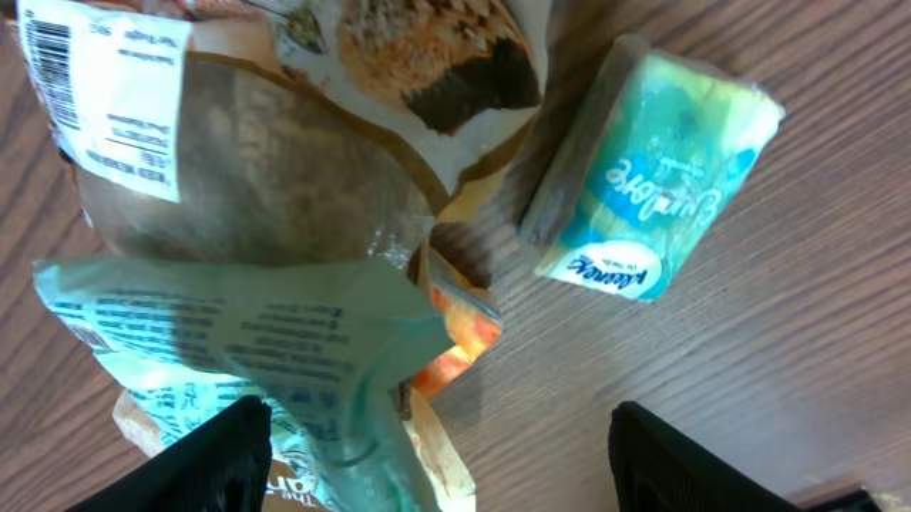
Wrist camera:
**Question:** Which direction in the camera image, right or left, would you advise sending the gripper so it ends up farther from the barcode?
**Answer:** right

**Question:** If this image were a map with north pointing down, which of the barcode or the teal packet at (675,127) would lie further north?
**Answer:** the teal packet

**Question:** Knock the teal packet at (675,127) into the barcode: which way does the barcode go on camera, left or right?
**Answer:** left

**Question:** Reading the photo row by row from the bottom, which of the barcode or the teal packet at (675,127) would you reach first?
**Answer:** the teal packet

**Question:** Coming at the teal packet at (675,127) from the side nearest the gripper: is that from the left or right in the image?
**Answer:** left

